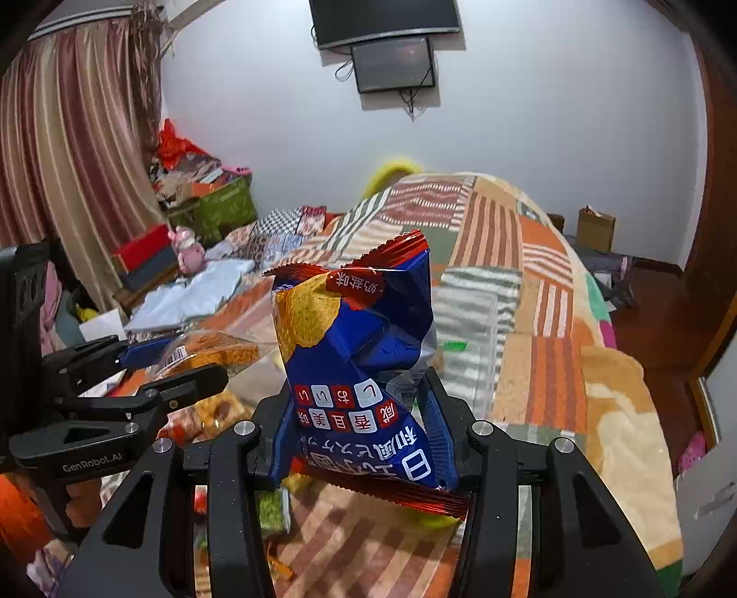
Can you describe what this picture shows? A black gripper holds up a blue and red snack packet in front of a bed with a patchwork-patterned cover, in a cluttered room with striped curtains and dark screens on the wall.
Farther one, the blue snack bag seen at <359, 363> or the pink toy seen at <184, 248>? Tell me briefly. Looks like the pink toy.
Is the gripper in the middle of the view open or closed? Closed around a packet.
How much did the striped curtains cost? I can't tell their price from the photo.
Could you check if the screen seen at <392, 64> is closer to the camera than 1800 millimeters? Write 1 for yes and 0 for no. 1
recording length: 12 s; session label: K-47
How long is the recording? 12 seconds
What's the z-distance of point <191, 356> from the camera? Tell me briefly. Somewhere near 137 millimeters.
